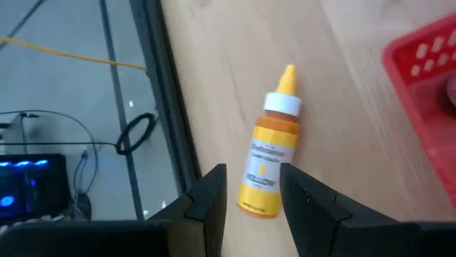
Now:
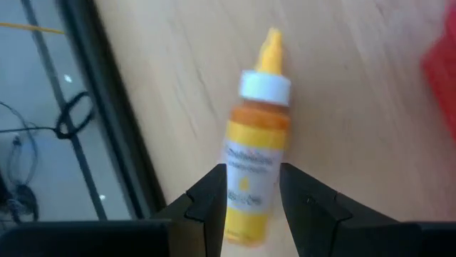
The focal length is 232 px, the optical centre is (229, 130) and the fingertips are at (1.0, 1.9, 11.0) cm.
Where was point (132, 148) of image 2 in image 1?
[186, 152]
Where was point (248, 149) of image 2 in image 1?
[266, 145]
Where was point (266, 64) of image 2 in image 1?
[282, 88]
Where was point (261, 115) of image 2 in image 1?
[278, 122]
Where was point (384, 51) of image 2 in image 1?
[373, 81]
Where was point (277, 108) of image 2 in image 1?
[290, 118]
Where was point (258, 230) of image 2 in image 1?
[272, 206]
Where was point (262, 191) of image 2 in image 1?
[276, 177]
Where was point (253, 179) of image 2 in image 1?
[269, 166]
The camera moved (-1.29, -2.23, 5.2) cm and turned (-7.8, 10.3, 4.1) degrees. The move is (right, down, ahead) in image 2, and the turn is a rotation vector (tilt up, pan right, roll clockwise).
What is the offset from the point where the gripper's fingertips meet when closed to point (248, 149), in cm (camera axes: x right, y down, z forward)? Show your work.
Same point in image 1: (266, 145)
Lens distortion: small
Corrected for the turn = (266, 145) rotated by (7.8, -10.3, -4.1) degrees = (224, 112)
Parallax in y = 112 - 149 = -37 px
Pixels from centre = 112 - 130 = -18 px
Depth = (focal length · move down - pixels from centre · move ahead) / parallax = (232 · (-2.23) - (-18) · 5.2) / (-37) = (-517.36 - (-93.6)) / (-37) = -423.76 / (-37) = 11.5 cm
Right of the camera = (x - centre x) · depth / focal length = (248 - 229) · 11.5 / 232 = 0.9 cm
Down from the camera = (y - centre y) · depth / focal length = (149 - 130) · 11.5 / 232 = 0.9 cm
Offset = (right, down, depth) - fingertips = (0.9, 0.9, 11.5) - (1.0, 1.9, 11.0) = (-0.1, -1.0, 0.5) cm
Between the fingers? maybe
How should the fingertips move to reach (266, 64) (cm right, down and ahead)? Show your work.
Same point in image 1: (282, 88)
Lens distortion: small
Corrected for the turn = (282, 88) rotated by (7.8, -10.3, -4.1) degrees = (236, 53)
Parallax in x = 236 - 266 = -30 px
Pixels from centre = 236 - 229 = 7 px
Depth = (focal length · move right - pixels from centre · move ahead) / parallax = (232 · (-1.29) - 7 · 5.2) / (-30) = (-299.28 - 36.4) / (-30) = -335.68 / (-30) = 11.2 cm
Right of the camera = (x - centre x) · depth / focal length = (266 - 229) · 11.2 / 232 = 1.8 cm
Down from the camera = (y - centre y) · depth / focal length = (64 - 130) · 11.2 / 232 = -3.2 cm
Offset = (right, down, depth) - fingertips = (1.8, -3.2, 11.2) - (1.0, 1.9, 11.0) = (0.8, -5.1, 0.2) cm
Between the fingers? no
